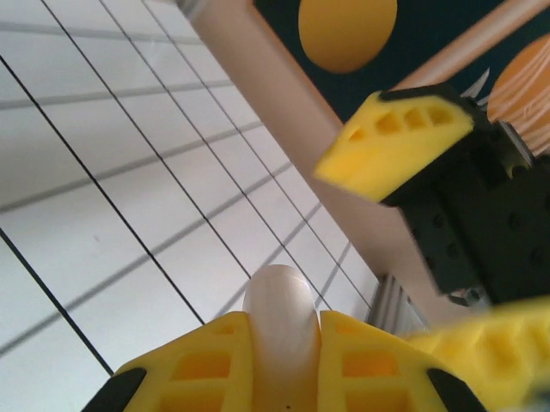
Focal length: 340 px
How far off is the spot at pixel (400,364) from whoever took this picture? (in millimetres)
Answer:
~63 mm
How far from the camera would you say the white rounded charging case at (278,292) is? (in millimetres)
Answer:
~91 mm
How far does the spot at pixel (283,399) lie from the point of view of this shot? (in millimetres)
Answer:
~70 mm
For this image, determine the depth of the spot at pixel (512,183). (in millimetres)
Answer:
~140 mm
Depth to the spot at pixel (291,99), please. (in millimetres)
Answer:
~704 mm
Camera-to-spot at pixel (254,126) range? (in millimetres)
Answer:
~654 mm
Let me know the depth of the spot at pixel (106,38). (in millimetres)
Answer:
~483 mm
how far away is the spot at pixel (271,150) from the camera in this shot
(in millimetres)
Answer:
~651 mm
